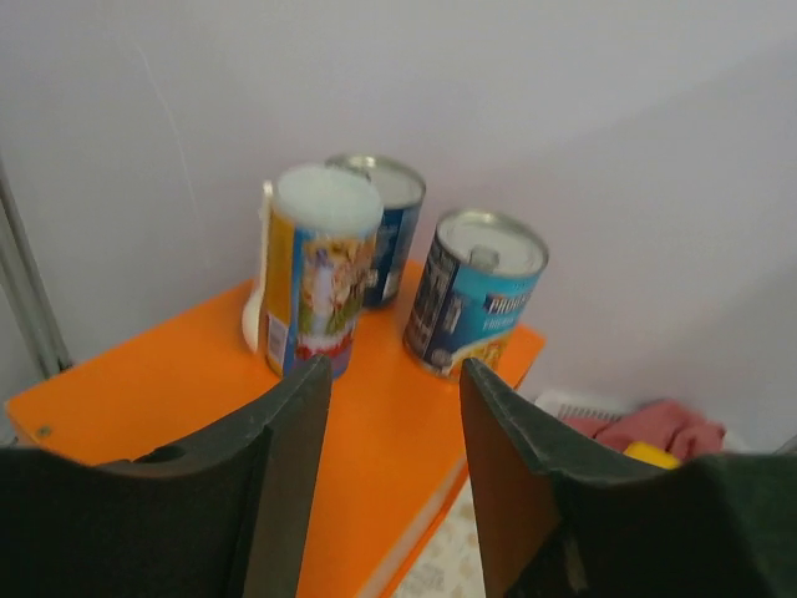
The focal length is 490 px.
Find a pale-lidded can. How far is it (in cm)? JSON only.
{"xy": [321, 212], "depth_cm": 27.4}
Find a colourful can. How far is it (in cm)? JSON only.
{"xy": [486, 262], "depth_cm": 33.5}
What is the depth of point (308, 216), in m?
0.270
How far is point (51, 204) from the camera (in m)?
0.551
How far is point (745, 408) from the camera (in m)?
0.770
